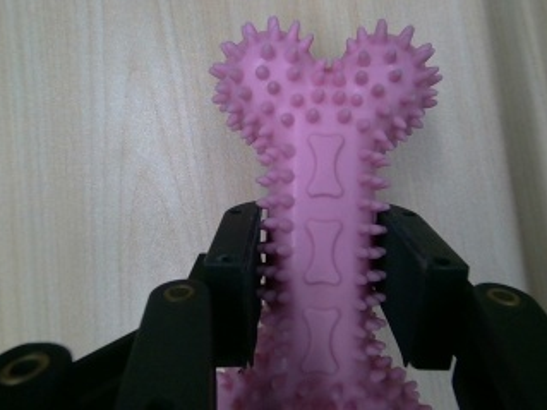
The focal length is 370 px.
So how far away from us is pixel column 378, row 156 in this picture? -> Estimated at 7.8cm.
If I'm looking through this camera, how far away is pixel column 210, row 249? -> Somewhere near 7.5cm.
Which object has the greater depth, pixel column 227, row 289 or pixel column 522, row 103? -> Pixel column 522, row 103, I'd say.
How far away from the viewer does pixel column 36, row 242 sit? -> That's 13.3cm.
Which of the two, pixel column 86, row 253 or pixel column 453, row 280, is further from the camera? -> I'd go with pixel column 86, row 253.
